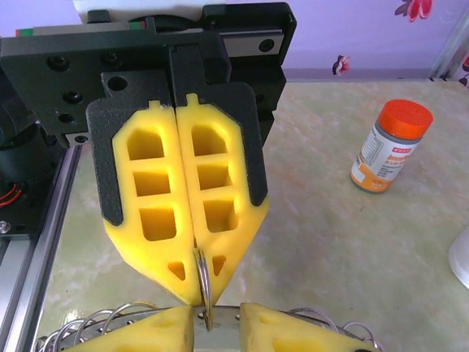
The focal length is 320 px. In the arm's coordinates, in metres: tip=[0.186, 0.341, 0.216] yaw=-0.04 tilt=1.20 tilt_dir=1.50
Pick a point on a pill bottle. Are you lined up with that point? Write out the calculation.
Pill bottle: pixel (402, 122)
Where the gripper would land if lowered straight down: below the image
Error right in the image ≈ 0.209 m
Error up in the image ≈ 0.249 m
Image right, in the arm's axes = (cos(yaw), sin(yaw)) = (cos(-0.04), sin(-0.04)) = (0.999, -0.040)
Image up, in the arm's axes = (-sin(yaw), cos(yaw)) = (0.040, 0.999)
Move = error right · image right + error up · image up = 0.209 · (0.999, -0.040) + 0.249 · (0.040, 0.999) = (0.219, 0.240) m
Target = tip + move = (0.186, 0.341) + (0.219, 0.240) = (0.405, 0.581) m
Distance to move = √(0.219² + 0.240²) = 0.325 m
Lined up (within 0.02 m)? 0.325 ≥ 0.02, so no
